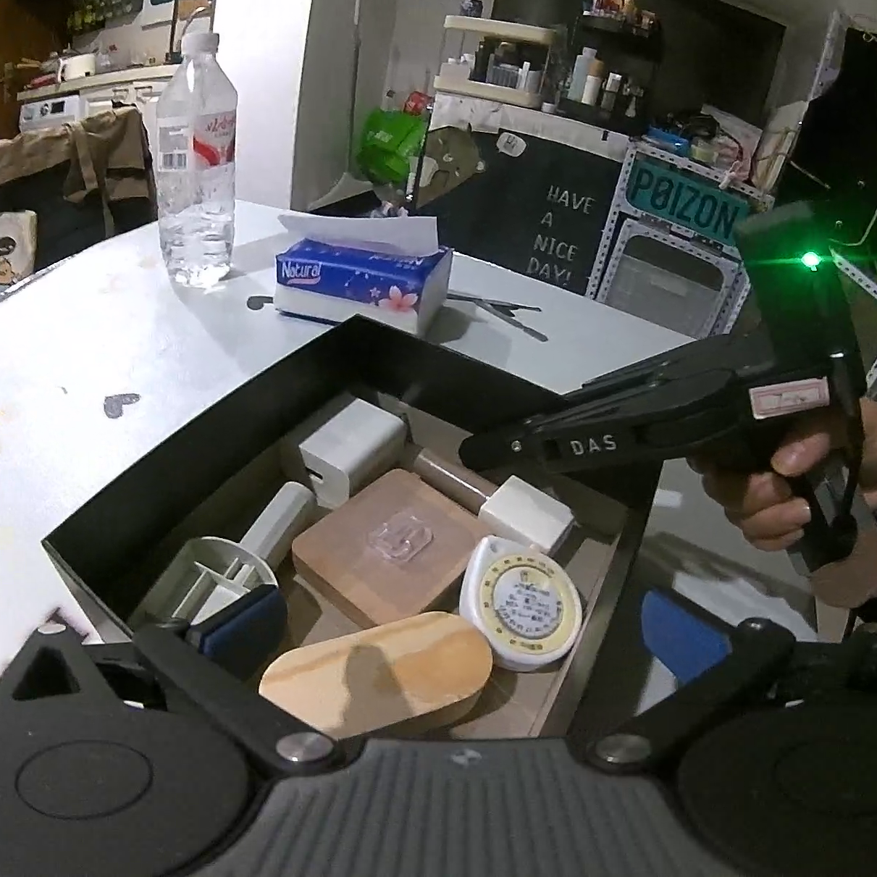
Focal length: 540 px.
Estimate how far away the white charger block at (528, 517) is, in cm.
25.1
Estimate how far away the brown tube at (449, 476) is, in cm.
27.7
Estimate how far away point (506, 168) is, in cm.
136.0
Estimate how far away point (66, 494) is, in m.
0.228
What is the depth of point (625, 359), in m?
0.430
